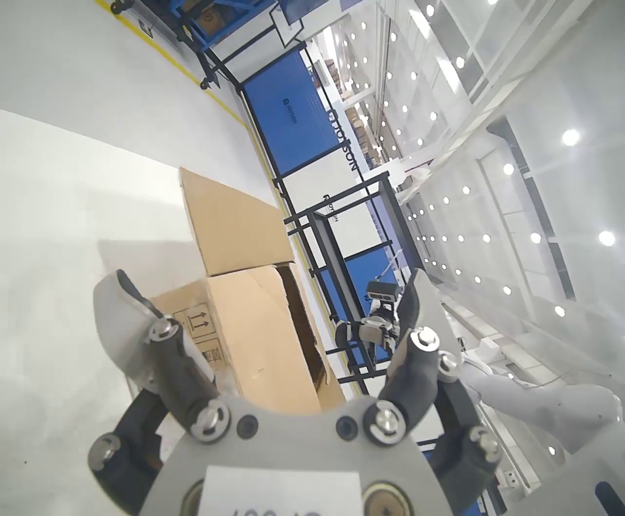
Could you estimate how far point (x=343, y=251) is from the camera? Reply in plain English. Measured from the camera, point (x=343, y=251) is 10.3 ft away.
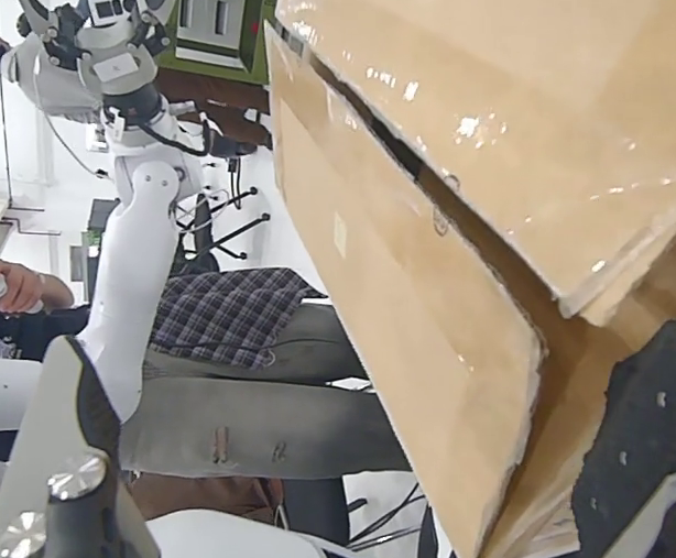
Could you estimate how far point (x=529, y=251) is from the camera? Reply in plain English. Measured from the camera, point (x=529, y=251) is 0.4 ft away.
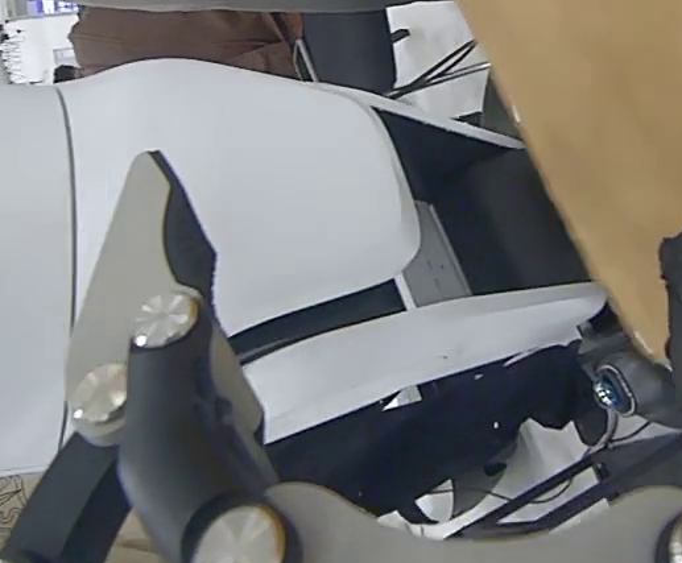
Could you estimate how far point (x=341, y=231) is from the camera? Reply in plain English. Measured from the camera, point (x=341, y=231) is 1.3 ft away.
